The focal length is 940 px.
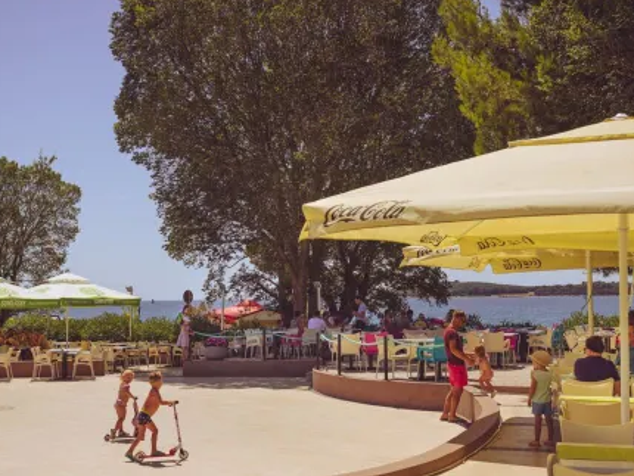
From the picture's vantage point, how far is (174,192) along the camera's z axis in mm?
33183

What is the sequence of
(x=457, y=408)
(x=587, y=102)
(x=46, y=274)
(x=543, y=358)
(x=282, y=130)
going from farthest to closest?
(x=46, y=274)
(x=282, y=130)
(x=587, y=102)
(x=457, y=408)
(x=543, y=358)

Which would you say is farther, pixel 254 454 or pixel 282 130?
pixel 282 130

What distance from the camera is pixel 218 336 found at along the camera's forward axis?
84.7 feet

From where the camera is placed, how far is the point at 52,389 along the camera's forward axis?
21436mm

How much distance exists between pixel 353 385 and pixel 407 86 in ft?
49.4

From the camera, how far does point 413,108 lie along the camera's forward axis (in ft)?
97.3

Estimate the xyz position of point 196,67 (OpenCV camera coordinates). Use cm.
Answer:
(-379, -539, 2953)

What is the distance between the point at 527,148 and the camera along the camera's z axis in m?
7.00

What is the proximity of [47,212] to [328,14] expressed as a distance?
137 ft

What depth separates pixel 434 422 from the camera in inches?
554

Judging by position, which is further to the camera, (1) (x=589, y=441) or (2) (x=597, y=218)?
(2) (x=597, y=218)

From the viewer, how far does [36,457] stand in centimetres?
1130

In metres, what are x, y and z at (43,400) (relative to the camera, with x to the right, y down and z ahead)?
(-5.61, 3.33, 19.03)

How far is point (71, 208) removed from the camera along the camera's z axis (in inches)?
2609

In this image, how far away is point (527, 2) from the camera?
2314cm

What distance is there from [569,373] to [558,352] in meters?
11.4

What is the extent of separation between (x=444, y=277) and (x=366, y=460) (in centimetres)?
2833

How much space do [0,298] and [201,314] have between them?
884cm

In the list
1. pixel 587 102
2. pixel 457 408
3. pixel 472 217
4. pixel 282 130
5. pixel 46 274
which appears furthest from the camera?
pixel 46 274

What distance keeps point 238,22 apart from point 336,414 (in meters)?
16.0

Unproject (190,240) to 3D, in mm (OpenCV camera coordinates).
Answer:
(-4651, 109, 34447)

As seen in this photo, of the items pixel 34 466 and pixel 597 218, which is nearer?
pixel 597 218
